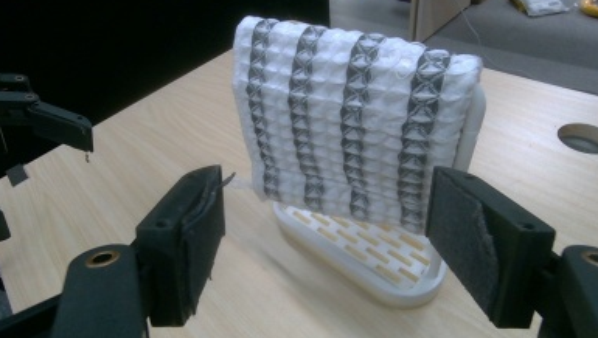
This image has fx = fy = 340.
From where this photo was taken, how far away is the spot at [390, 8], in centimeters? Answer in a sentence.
In this image, the depth of the spot at [390, 8] is roughly 206.1 cm.
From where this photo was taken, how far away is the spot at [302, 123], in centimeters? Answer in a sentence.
In this image, the depth of the spot at [302, 123] is roughly 20.2 cm.
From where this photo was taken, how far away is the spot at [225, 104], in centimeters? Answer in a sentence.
In this image, the depth of the spot at [225, 104] is roughly 50.4 cm.
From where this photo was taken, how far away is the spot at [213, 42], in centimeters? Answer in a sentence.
In this image, the depth of the spot at [213, 42] is roughly 130.1 cm.
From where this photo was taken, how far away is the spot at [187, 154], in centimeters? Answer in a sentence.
In this image, the depth of the spot at [187, 154] is roughly 43.5 cm.
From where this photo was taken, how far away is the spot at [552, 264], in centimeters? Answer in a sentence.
In this image, the depth of the spot at [552, 264] is roughly 6.7 cm.
